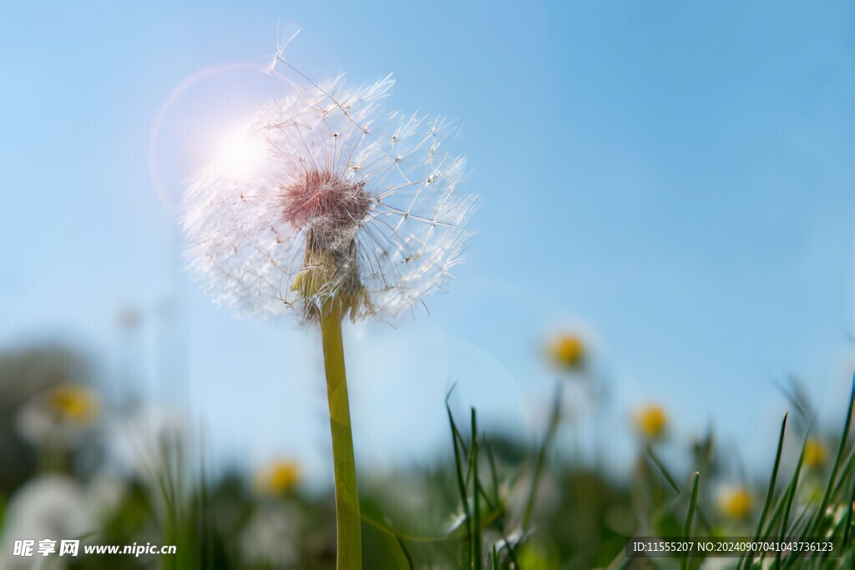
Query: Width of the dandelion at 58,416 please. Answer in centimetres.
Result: roughly 3.0 cm
